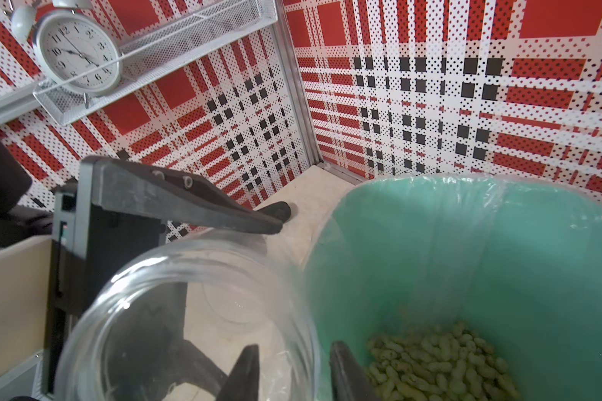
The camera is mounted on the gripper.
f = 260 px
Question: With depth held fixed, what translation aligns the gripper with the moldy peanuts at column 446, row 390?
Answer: 7.4 inches right, 9.0 inches down

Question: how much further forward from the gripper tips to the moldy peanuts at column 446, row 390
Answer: 5.3 inches

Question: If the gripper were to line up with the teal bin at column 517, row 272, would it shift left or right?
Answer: right

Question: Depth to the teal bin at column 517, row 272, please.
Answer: 9.8 inches

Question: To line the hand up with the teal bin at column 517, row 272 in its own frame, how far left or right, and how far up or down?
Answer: 8.6 inches right, 2.6 inches down

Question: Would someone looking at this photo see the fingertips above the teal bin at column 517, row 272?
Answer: no

